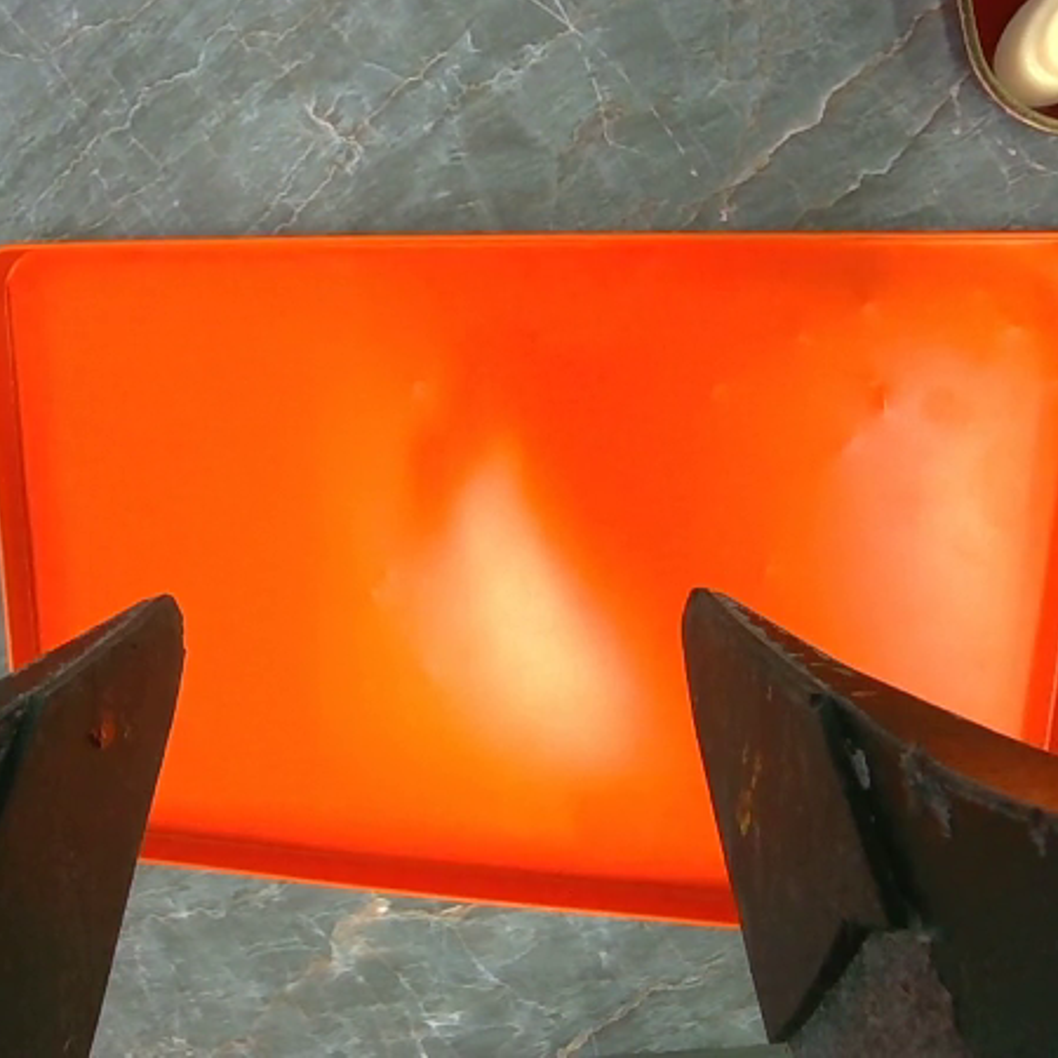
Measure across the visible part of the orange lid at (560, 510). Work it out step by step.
Actual span ≈ 20.9 cm
Edge pixels: (559, 235), (563, 908)
Span in pixels = √((563 - 559)² + (908 - 235)²) = 673 px
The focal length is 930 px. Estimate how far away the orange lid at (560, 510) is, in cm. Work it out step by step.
Distance from the camera = focal length × actual span / span in pixels = 930 × 20.9 / 673 = 28.9 cm
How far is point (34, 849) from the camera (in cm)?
9.5
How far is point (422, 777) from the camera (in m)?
0.298
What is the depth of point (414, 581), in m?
0.286
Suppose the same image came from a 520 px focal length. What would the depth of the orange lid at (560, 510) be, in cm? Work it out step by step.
Distance from the camera = focal length × actual span / span in pixels = 520 × 20.9 / 673 = 16.1 cm
